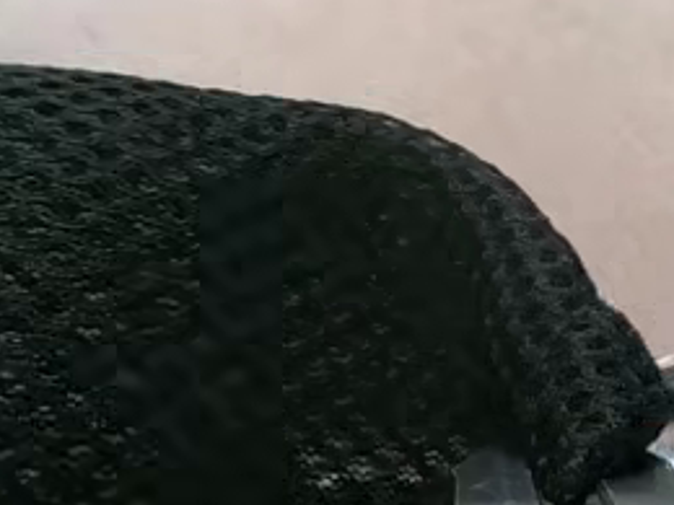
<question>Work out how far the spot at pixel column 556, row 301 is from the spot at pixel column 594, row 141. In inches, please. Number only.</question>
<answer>6.8</answer>
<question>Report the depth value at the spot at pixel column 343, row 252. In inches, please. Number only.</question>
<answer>4.3</answer>
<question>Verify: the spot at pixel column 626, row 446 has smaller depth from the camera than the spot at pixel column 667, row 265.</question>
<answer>yes</answer>
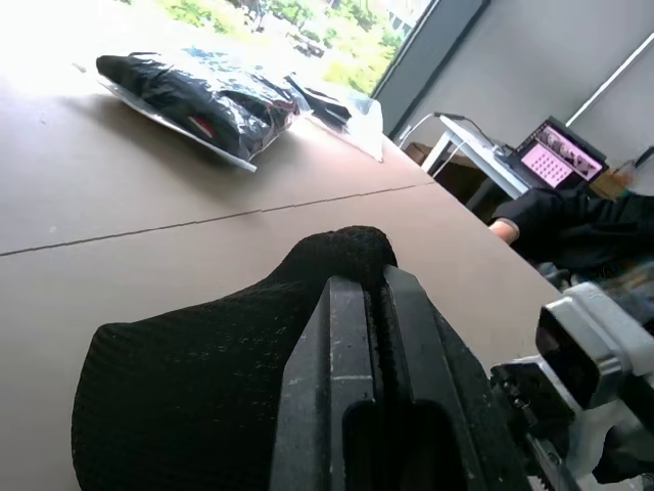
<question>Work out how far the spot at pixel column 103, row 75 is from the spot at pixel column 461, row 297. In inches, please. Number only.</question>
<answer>15.2</answer>
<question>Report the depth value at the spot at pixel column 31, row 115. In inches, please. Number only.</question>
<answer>10.2</answer>
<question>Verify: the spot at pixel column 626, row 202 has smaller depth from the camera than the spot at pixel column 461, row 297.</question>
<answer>no</answer>
